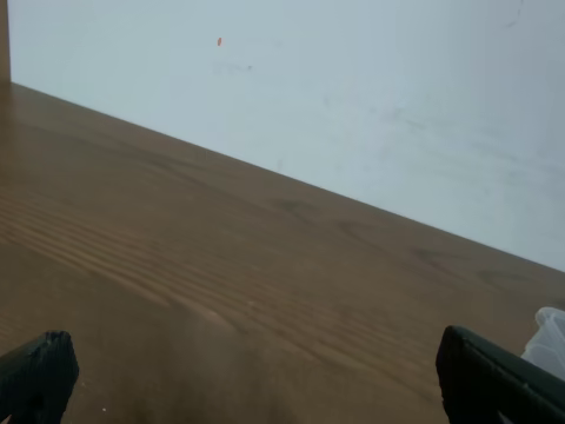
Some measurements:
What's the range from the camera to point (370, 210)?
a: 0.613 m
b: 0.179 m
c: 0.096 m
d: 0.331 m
a: 0.613 m
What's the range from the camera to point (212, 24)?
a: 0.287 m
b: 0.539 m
b: 0.539 m
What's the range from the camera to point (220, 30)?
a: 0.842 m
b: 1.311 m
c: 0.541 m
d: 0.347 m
c: 0.541 m
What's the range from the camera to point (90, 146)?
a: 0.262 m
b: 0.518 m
b: 0.518 m
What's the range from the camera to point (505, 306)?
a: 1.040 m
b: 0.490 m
b: 0.490 m
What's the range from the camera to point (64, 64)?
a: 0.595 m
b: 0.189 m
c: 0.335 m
a: 0.595 m
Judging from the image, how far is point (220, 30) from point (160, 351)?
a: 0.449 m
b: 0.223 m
a: 0.449 m
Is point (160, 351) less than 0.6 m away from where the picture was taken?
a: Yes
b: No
a: Yes
